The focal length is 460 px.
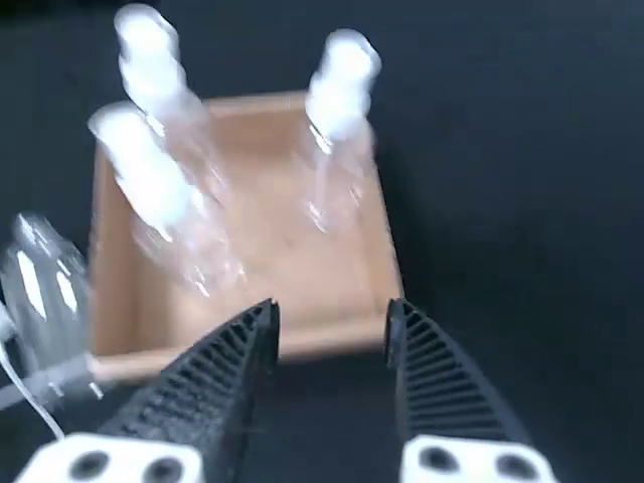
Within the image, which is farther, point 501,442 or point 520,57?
point 520,57

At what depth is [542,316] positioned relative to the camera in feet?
0.921

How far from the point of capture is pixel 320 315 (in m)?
0.279

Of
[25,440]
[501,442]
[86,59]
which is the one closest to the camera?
[501,442]

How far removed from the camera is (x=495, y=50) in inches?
13.65

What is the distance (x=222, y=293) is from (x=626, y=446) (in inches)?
9.82

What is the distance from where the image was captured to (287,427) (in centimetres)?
26.0

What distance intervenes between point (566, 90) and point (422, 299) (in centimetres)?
19.1

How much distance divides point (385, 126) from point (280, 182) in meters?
0.087

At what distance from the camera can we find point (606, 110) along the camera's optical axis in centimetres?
32.7

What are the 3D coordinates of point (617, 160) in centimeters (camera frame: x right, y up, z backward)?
(20.6, 5.2, -31.4)

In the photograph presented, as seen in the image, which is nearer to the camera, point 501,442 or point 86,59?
point 501,442

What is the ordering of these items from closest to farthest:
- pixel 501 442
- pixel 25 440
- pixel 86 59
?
pixel 501 442 < pixel 25 440 < pixel 86 59

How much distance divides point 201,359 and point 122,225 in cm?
20.1

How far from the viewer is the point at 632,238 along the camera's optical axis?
0.296m

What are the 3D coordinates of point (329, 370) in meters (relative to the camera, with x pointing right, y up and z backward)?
(0.008, -0.079, -0.270)

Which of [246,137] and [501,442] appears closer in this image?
[501,442]

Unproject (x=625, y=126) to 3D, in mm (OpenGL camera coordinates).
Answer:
(217, 77, -322)

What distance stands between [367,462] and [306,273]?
0.370 feet

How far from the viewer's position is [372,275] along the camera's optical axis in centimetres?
27.7

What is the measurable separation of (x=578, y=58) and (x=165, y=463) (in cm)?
38.6

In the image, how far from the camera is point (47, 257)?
0.937ft

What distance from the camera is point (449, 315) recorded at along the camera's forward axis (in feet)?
0.924
